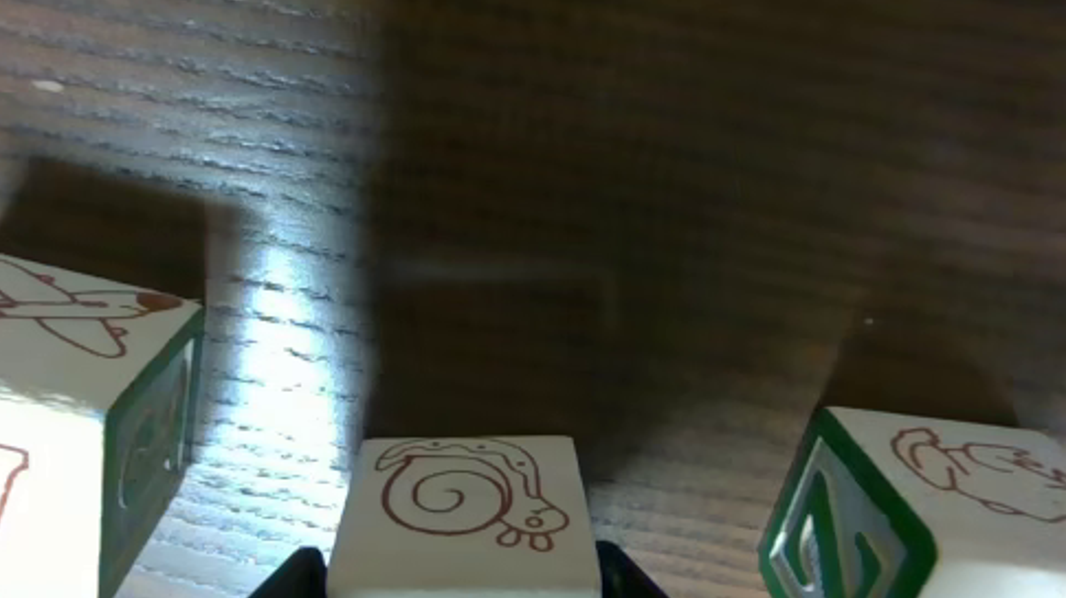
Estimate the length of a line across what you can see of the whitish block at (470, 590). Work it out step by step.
True size ≈ 2.9 cm
Endpoints: (328, 590), (598, 590)
Size in pixels = 598 - 328 = 270 px
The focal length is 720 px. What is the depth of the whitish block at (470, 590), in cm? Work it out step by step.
Distance = focal length × true size / size in pixels = 720 × 2.9 / 270 = 7.7 cm
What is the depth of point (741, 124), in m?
0.082
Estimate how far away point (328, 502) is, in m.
0.108
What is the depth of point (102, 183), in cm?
8.9
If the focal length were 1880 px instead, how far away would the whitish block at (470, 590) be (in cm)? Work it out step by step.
Distance = focal length × true size / size in pixels = 1880 × 2.9 / 270 = 20.2 cm
